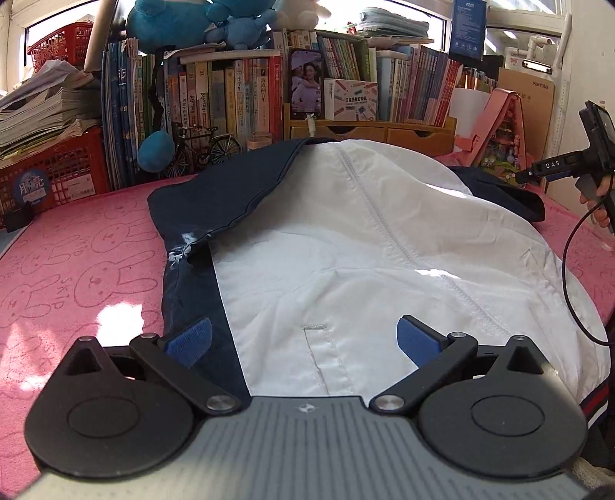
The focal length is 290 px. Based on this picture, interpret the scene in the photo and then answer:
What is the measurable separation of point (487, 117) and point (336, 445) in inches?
30.40

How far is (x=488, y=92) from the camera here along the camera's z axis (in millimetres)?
603

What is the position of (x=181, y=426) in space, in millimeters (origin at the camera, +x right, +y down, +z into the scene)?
(-26, 37, 48)

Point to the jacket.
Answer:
(345, 239)

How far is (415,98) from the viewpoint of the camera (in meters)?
0.64

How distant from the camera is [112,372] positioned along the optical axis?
6.2 cm

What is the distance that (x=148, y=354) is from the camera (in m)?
0.08

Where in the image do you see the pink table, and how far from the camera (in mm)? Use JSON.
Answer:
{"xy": [77, 269], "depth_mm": 248}

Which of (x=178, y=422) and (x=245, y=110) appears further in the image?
(x=245, y=110)

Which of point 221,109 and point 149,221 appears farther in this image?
point 221,109

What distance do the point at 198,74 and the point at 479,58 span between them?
74.1cm

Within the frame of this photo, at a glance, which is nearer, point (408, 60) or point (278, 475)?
point (278, 475)

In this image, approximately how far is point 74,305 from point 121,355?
0.657 ft

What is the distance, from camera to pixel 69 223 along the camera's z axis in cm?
34.5

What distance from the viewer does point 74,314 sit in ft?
0.63

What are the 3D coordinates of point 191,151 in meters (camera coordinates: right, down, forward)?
(-0.230, -0.195, 0.514)

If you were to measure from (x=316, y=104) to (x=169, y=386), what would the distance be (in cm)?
62.2

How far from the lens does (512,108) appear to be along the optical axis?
0.49 m

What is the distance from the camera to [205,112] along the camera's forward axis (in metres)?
0.50
